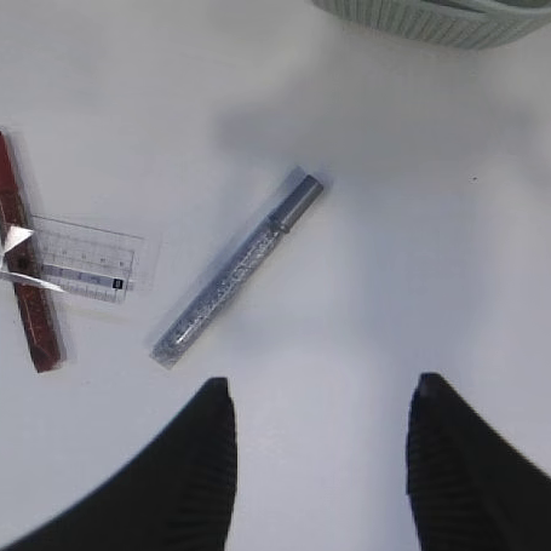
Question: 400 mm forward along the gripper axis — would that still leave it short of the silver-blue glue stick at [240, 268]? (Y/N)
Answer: N

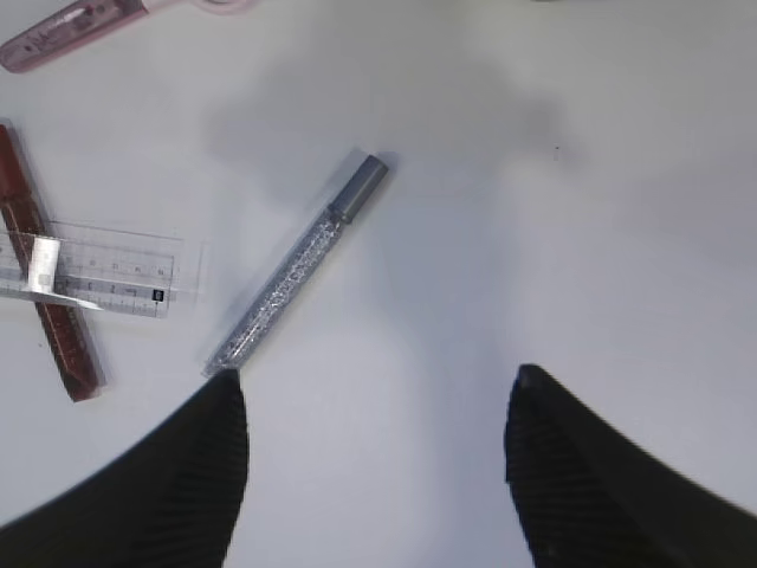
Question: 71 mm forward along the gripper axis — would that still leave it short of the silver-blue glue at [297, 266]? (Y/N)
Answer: Y

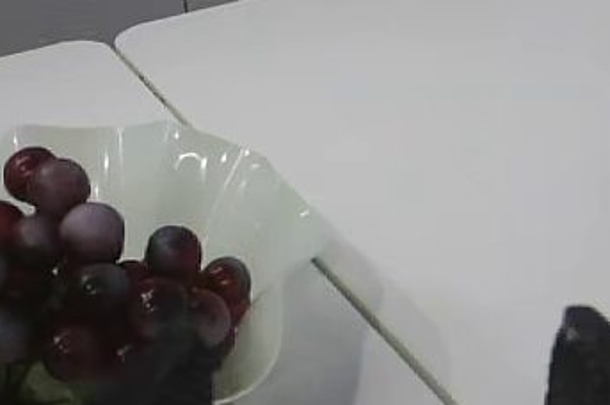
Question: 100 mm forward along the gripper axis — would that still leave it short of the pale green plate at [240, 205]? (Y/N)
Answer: Y

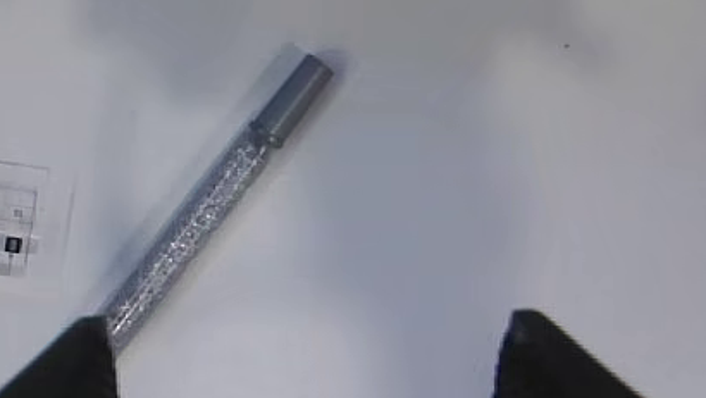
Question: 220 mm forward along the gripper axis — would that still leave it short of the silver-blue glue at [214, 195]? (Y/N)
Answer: N

